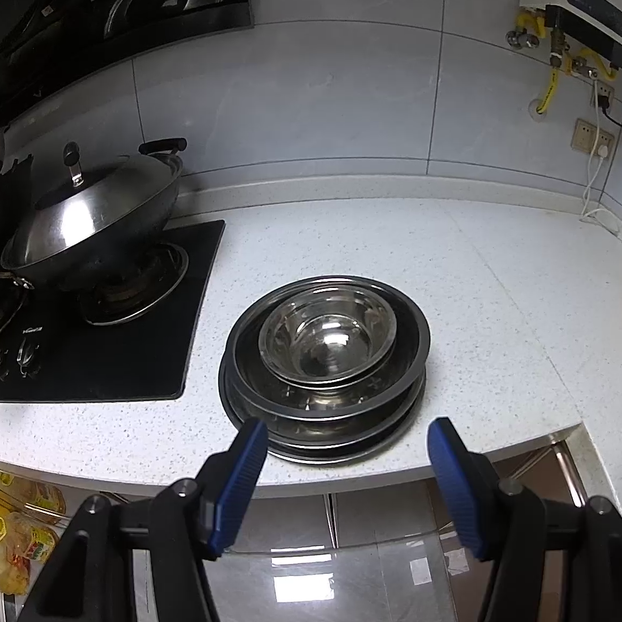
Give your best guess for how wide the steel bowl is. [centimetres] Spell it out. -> Thirteen centimetres
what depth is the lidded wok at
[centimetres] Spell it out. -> Twenty-seven centimetres
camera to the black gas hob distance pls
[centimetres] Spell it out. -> Thirty-five centimetres
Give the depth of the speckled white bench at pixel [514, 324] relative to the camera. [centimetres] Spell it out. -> Forty centimetres
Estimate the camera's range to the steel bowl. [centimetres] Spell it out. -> Thirty-three centimetres
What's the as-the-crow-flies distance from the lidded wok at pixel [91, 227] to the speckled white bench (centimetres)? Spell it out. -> Fifty-three centimetres
